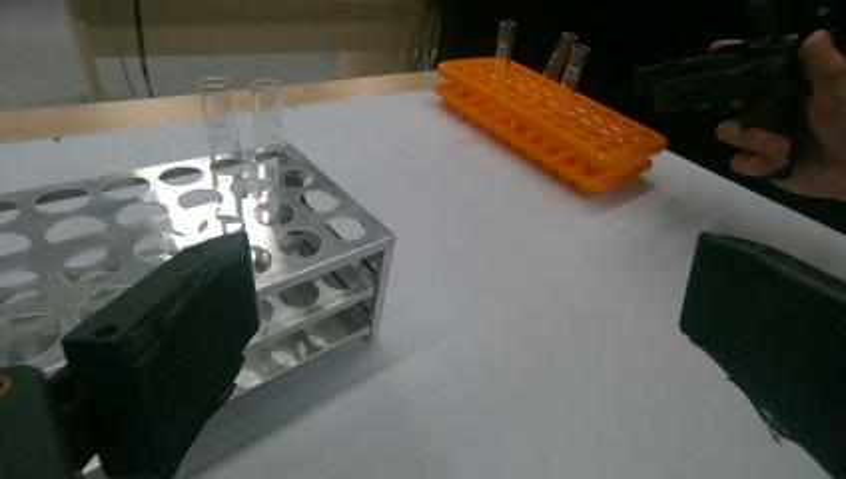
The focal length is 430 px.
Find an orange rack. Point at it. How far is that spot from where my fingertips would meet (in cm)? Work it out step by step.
Where the fingertips would meet: at (462, 264), depth ≈ 11.2 cm
Orange rack: at (573, 136), depth ≈ 40.7 cm
Ahead = object depth - fingertip depth = 40.7 - 11.2 = 29.5 cm
Right of the fingertips ≈ 13.4 cm
Down from the fingertips ≈ -10.3 cm
Distance = sqrt(ahead^2 + right^2 + down^2) = sqrt(29.5^2 + 13.4^2 + (-10.3)^2) = 34.0 cm
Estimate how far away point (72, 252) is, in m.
0.158
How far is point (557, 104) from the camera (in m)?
0.472
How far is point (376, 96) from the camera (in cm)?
51.3
